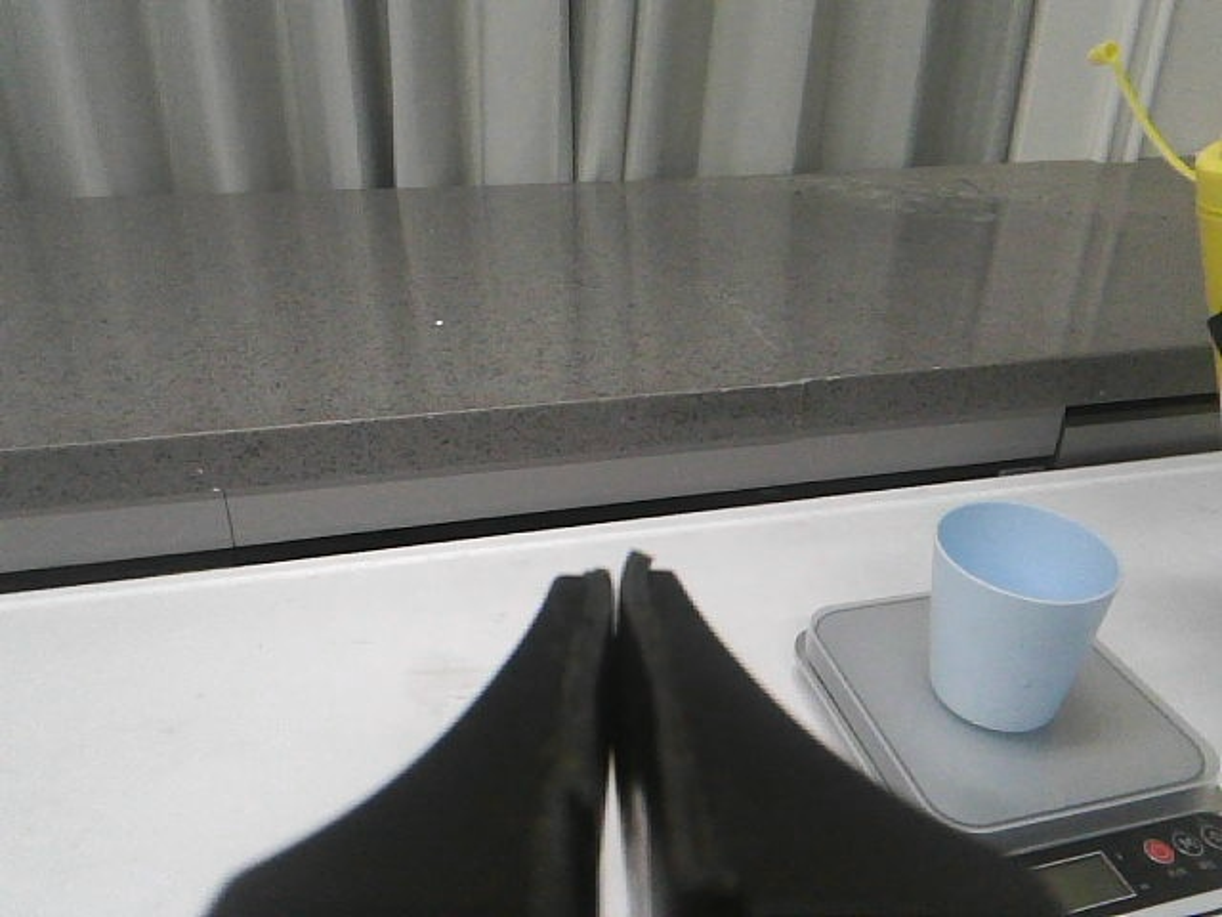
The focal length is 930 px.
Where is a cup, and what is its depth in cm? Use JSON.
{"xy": [1024, 577], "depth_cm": 42.9}
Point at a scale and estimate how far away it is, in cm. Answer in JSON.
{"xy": [1100, 801], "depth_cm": 38.8}
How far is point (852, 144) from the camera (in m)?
1.265
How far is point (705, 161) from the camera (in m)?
1.236
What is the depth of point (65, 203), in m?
1.047
